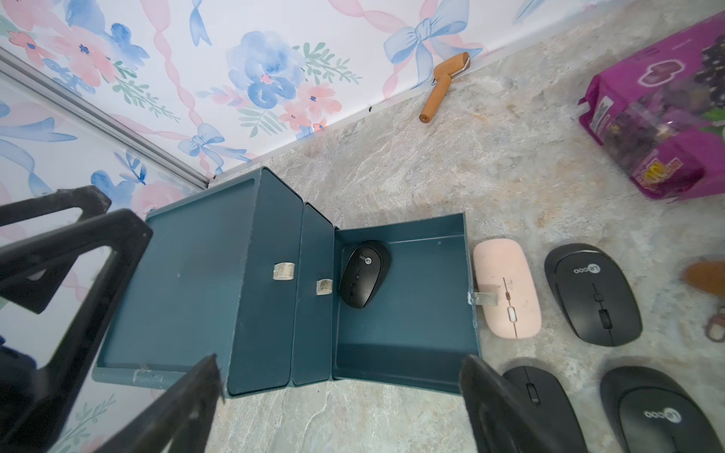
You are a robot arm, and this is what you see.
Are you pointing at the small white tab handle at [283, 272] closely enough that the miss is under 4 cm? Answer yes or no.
no

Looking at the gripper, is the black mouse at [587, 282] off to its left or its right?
right

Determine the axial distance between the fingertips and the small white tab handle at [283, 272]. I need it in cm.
14.0 cm

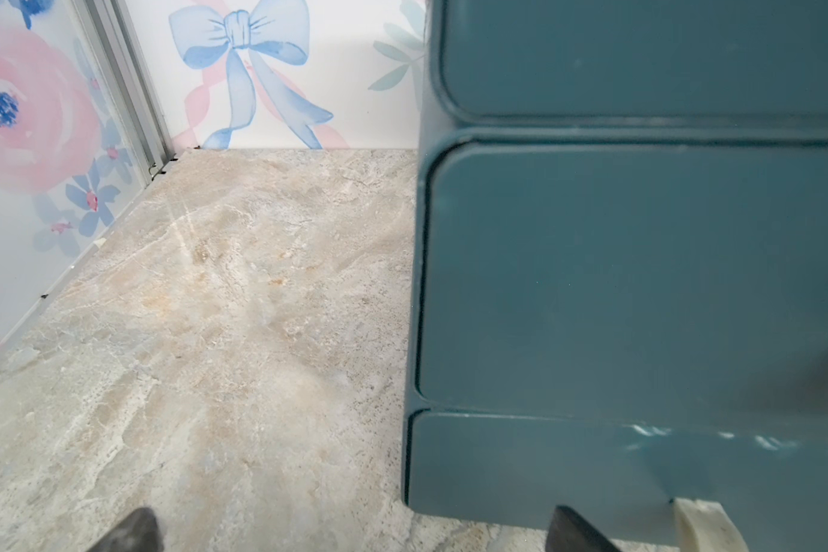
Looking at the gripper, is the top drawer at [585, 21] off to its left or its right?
right

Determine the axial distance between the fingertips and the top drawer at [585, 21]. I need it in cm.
1.4 cm

